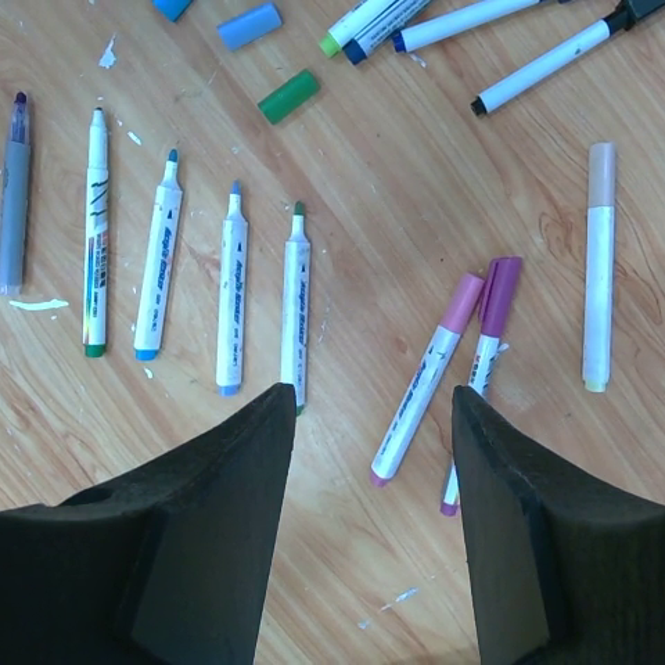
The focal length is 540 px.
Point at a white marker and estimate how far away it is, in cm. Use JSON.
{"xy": [169, 194], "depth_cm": 27.4}
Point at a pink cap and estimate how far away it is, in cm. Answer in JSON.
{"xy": [464, 298], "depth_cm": 27.1}
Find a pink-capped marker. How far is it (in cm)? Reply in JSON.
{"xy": [401, 432], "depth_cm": 28.2}
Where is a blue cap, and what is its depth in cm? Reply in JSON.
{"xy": [250, 27], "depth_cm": 26.1}
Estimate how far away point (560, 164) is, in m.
0.269
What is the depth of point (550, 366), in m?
0.283
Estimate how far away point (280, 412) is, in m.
0.133
